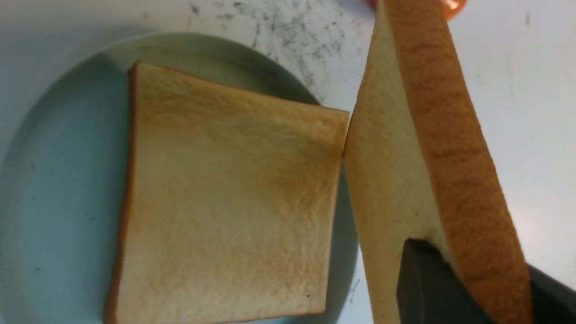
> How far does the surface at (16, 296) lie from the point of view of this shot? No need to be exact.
155mm, roughly.
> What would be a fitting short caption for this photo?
Bread slice held above a plate
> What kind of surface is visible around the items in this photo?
A pale, whitish tabletop
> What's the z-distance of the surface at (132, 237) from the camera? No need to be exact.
172mm, roughly.
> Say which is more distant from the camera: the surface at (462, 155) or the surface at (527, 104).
The surface at (527, 104) is deeper.
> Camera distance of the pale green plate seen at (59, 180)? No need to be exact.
Looks like 163mm.
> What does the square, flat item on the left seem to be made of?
It seems to be a slice of bread with a brown crust.
